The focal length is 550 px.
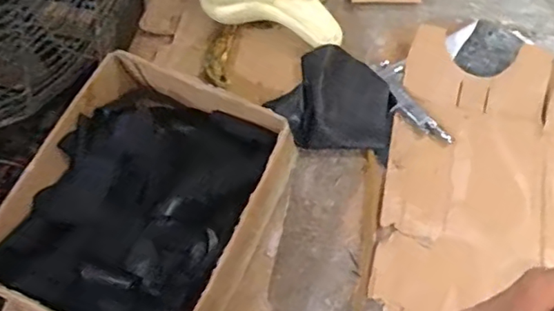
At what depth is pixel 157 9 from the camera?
3.052 ft

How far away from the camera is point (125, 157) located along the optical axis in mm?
749

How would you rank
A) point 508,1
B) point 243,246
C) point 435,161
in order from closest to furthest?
point 243,246 < point 435,161 < point 508,1

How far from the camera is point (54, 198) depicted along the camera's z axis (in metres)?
0.755

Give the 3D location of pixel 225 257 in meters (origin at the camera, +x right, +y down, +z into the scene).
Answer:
(-0.057, 0.117, 0.666)

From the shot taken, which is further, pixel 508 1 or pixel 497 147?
pixel 508 1

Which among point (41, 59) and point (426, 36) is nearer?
point (426, 36)

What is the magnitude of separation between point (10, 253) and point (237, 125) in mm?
313

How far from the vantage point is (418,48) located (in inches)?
34.02

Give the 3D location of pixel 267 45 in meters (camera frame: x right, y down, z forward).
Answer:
(-0.014, -0.185, 0.915)

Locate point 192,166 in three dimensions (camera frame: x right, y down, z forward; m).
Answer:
(-0.106, 0.012, 0.731)

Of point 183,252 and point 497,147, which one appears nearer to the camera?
point 183,252

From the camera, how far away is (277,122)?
2.308 ft

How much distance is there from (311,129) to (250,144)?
13.9cm

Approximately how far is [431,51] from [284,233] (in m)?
0.374

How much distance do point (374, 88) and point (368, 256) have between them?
258 mm

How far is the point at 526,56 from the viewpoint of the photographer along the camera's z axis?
85.2 cm

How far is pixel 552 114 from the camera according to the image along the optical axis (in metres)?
0.836

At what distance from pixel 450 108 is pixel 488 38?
6.34 inches

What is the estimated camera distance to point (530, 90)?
84.4cm

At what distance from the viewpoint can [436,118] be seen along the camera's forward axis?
2.767 feet

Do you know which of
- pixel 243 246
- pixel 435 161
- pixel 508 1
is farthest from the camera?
pixel 508 1

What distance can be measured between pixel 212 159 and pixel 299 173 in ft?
0.495
